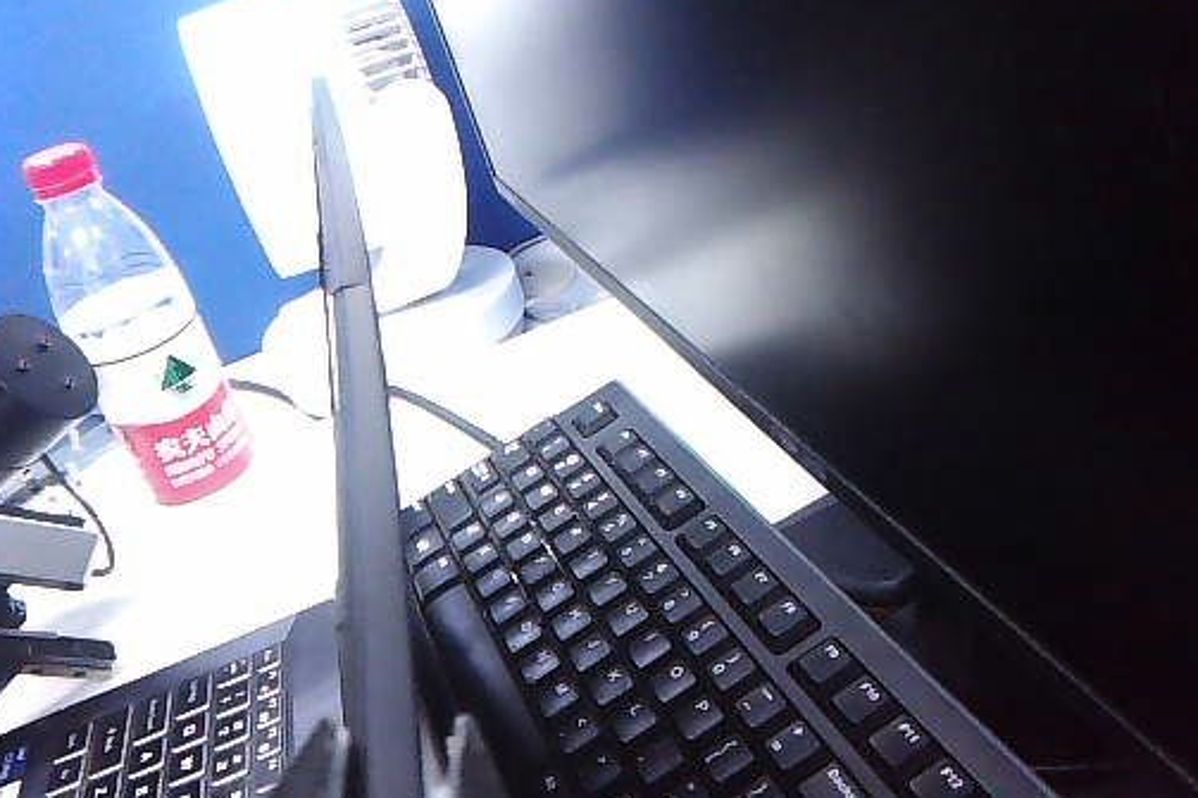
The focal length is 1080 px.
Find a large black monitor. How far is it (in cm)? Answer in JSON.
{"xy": [851, 44], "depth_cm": 18.4}
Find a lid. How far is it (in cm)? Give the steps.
Position in the image: (63, 167)
Opposite edges: (28, 179), (93, 158)
Span in the image = √((93 − 28)² + (179 − 158)²) = 68 px
True span ≈ 3.1 cm
Distance = focal length × true span / span in the image = 1080 × 3.1 / 68 = 49.2 cm
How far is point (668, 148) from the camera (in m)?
0.294
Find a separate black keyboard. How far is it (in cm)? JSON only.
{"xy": [699, 715], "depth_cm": 35.0}
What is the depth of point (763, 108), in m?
0.226
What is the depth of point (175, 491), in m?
0.563
